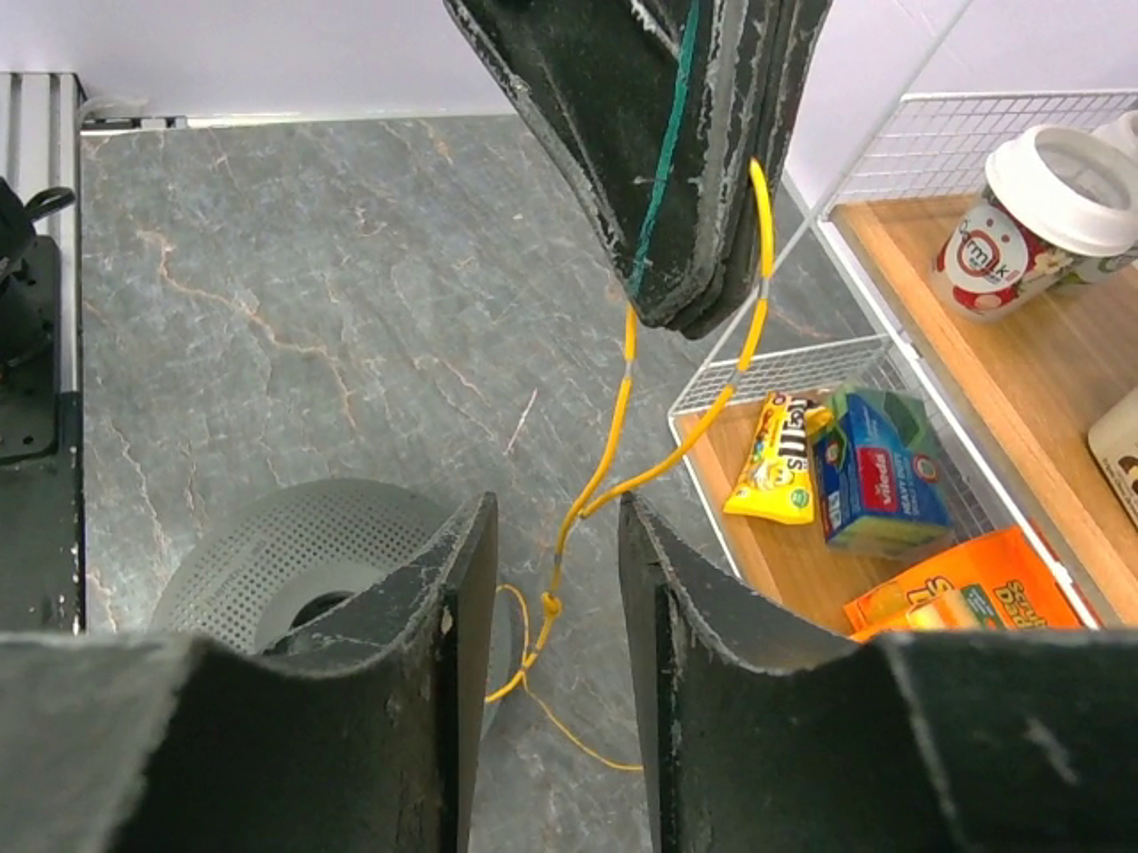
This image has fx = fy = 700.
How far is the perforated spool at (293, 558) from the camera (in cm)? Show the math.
Actual size ~ 7.0 cm
Edge pixels: (259, 501), (317, 597)
Size in the image = sqrt((317 - 259)**2 + (597 - 501)**2) = 112 px
Distance from the camera = focal length * actual size / size in the image = 700 * 7.0 / 112 = 43.8 cm
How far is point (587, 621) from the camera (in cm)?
49.7
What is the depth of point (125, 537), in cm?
45.9
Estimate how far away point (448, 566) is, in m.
0.104
